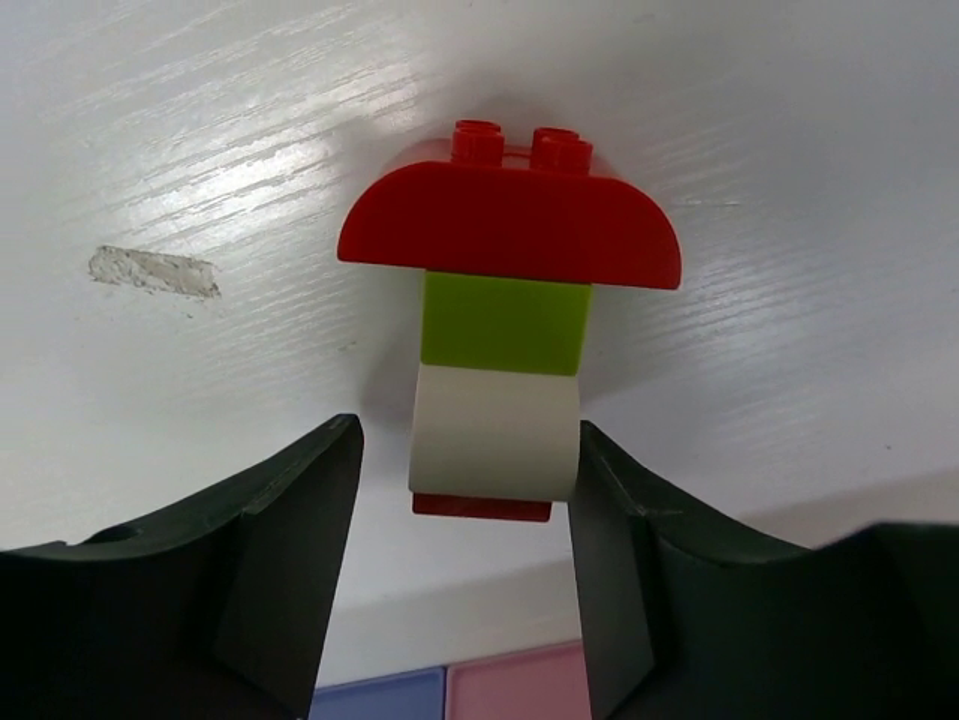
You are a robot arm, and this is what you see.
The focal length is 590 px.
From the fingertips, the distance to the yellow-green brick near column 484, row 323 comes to 2 in.
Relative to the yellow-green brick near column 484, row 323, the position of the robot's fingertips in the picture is lower.
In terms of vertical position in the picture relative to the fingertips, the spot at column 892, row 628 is further down.
